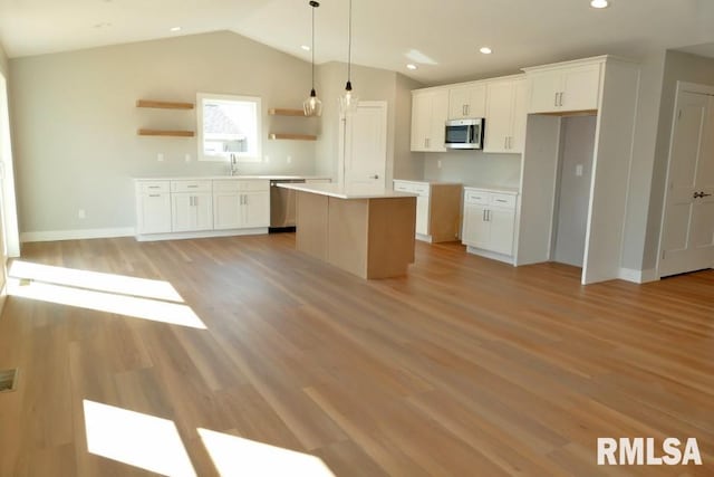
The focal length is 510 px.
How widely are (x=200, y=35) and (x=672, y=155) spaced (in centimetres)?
666

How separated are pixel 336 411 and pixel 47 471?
133 cm

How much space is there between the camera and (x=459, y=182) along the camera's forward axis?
786 cm

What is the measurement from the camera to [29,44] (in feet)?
19.9

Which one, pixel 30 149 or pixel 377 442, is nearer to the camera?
pixel 377 442

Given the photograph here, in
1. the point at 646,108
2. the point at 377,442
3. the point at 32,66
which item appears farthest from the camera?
the point at 32,66

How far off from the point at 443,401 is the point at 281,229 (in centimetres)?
603

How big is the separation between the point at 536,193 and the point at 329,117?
387 centimetres

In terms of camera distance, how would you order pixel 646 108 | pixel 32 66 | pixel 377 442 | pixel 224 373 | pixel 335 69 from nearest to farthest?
pixel 377 442
pixel 224 373
pixel 646 108
pixel 32 66
pixel 335 69

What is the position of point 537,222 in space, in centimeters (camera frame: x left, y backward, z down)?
(-228, -642, -20)

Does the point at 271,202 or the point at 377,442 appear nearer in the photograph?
the point at 377,442

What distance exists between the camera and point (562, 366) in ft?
11.0

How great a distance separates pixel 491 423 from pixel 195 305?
285 centimetres

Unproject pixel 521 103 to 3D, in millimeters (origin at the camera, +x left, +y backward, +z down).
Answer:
(-2099, -6480, -1722)

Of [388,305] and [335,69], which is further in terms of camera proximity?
[335,69]

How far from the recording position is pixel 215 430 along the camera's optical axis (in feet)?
8.20

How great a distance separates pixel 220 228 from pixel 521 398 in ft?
19.4

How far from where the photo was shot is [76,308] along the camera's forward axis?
169 inches

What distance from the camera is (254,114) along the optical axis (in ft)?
27.7

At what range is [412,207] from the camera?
18.3 feet

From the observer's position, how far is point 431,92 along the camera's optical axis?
7867mm

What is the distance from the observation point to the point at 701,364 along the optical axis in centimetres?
346

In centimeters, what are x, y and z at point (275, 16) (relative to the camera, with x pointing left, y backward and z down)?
(111, -686, -300)
